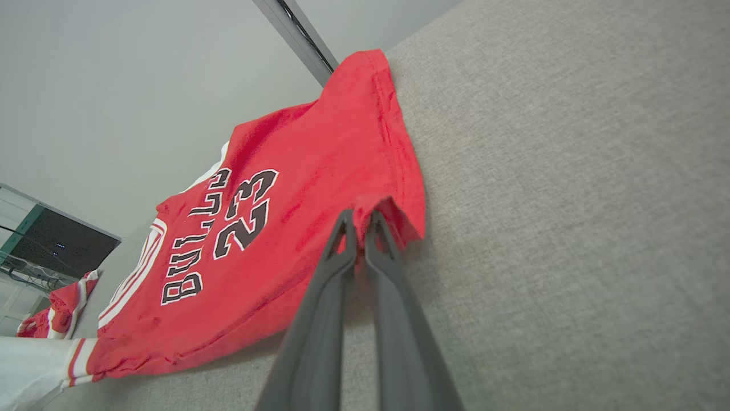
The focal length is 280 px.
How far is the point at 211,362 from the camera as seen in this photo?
0.646 feet

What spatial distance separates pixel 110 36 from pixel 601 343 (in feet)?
2.801

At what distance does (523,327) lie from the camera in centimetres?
11.5

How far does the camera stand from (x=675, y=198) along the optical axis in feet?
0.354

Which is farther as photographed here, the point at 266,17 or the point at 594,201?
the point at 266,17

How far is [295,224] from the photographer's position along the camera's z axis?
21.2cm

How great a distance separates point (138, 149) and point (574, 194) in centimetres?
95.8

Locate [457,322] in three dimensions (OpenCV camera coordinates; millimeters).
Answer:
(44, 56, 128)

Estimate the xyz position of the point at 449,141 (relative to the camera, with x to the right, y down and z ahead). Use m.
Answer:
(0.059, -0.041, 0.189)

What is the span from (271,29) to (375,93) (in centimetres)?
44.8

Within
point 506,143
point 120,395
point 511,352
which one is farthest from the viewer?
point 120,395

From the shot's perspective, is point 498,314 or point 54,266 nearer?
point 498,314

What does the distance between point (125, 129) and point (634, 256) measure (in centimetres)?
95.9

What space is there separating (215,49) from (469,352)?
0.707 meters

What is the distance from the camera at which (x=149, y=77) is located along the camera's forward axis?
0.613m

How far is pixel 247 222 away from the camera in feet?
0.844

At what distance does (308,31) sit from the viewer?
57.5 cm

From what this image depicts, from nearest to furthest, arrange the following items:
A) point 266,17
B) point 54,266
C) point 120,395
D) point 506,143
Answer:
point 506,143 < point 120,395 < point 266,17 < point 54,266

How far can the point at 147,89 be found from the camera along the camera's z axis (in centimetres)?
63.1

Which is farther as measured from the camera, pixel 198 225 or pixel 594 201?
pixel 198 225

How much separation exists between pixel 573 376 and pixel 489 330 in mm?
32

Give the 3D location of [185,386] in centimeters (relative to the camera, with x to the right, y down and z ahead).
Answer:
(-13.3, 13.7, 20.0)

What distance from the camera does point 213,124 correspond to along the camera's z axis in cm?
70.9
